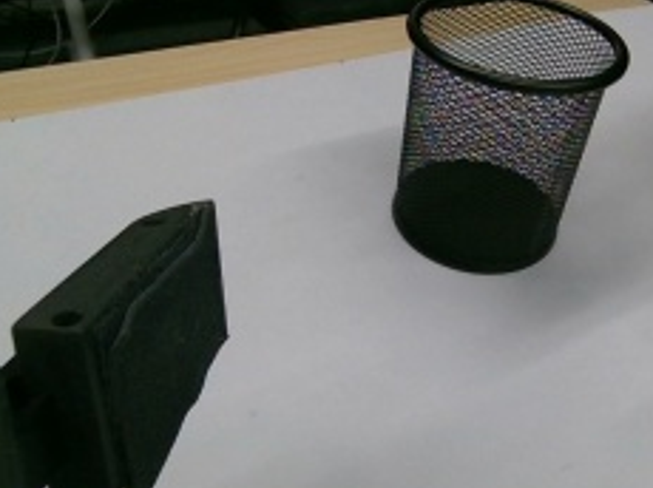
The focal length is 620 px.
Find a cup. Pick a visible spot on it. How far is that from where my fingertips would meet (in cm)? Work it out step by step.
Where the fingertips would meet: at (473, 270), depth ≈ 11.2 cm
Cup: at (520, 58), depth ≈ 29.6 cm
Forward = object depth - fingertip depth = 29.6 - 11.2 = 18.4 cm
Right of the fingertips ≈ 4.1 cm
Down from the fingertips ≈ -9.2 cm
Distance = sqrt(forward^2 + right^2 + down^2) = sqrt(18.4^2 + 4.1^2 + (-9.2)^2) = 21.0 cm
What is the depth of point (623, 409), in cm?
23.7
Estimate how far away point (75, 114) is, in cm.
34.3
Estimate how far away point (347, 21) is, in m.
1.041
